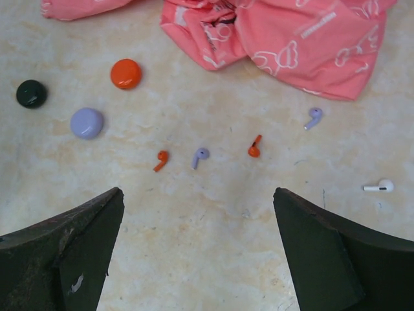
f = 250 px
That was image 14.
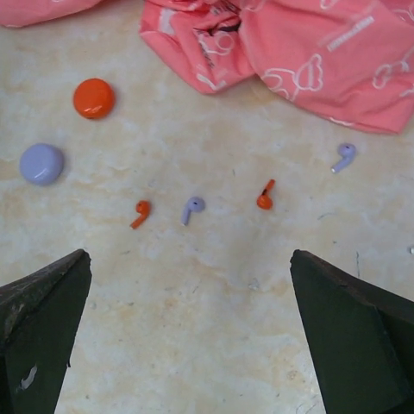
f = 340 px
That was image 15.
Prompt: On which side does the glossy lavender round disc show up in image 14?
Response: Left

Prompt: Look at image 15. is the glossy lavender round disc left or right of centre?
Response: Left

